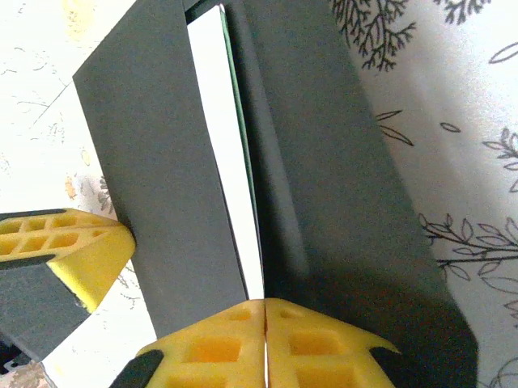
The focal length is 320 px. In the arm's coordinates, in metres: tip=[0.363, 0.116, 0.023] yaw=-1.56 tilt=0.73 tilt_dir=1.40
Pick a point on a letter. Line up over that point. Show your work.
Letter: at (227, 162)
Going straight down, the gripper lands at: (283, 299)
Error right in the image ≈ -0.021 m
Error up in the image ≈ 0.042 m
Image right, in the arm's axes = (cos(yaw), sin(yaw)) = (cos(-1.56), sin(-1.56)) = (0.011, -1.000)
Image up, in the arm's axes = (-sin(yaw), cos(yaw)) = (1.000, 0.011)
Move = error right * image right + error up * image up = -0.021 * (0.011, -1.000) + 0.042 * (1.000, 0.011) = (0.042, 0.021) m
Target = tip + move = (0.363, 0.116) + (0.042, 0.021) = (0.405, 0.137) m
Length of the move = sqrt(0.042^2 + 0.021^2) = 0.047 m
Lined up already (within 0.02 m)? 0.047 >= 0.02, so no
